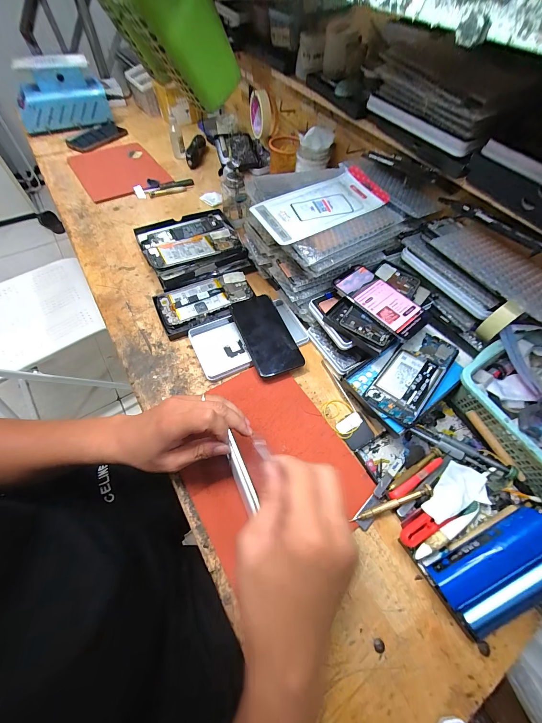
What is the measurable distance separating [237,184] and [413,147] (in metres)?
0.311

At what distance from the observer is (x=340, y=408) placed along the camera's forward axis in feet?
1.348

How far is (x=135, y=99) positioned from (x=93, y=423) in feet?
3.437

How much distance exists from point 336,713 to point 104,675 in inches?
10.21

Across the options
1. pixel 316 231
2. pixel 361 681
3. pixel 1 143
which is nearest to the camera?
pixel 361 681

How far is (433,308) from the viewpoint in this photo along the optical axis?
0.442m

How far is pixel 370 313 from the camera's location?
399 mm

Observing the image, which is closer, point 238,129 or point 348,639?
point 348,639

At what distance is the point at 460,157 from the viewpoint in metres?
0.338

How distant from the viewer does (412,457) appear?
36.5cm

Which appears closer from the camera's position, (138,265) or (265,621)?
(265,621)

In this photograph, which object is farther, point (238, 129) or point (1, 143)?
point (1, 143)

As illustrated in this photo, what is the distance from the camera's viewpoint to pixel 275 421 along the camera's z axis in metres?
0.392

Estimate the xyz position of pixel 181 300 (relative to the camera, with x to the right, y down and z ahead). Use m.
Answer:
(-0.155, -0.105, 0.474)

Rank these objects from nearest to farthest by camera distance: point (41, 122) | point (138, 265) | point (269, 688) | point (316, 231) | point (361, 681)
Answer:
1. point (269, 688)
2. point (361, 681)
3. point (316, 231)
4. point (138, 265)
5. point (41, 122)

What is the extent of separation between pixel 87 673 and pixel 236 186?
0.749m

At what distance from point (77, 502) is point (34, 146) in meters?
0.879

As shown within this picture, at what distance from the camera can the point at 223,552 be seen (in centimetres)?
31.4

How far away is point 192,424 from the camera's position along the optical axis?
264 millimetres

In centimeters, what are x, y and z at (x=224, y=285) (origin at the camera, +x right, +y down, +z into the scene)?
(-8.6, -13.9, 50.3)

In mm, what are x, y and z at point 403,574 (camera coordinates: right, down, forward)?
(150, 240, 310)

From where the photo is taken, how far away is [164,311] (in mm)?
466

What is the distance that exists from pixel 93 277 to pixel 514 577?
0.727 m
